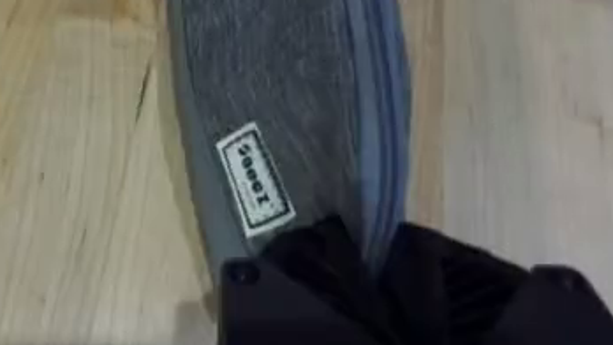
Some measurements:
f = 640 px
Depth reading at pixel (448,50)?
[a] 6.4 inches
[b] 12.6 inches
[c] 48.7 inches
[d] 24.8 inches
b

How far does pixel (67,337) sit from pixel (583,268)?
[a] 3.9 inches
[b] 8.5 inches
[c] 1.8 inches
b

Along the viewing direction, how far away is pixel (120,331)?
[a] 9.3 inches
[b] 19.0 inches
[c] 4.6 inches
a

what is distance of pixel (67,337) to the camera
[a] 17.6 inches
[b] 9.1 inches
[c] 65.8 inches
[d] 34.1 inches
b

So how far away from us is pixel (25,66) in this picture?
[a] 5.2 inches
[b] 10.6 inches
b

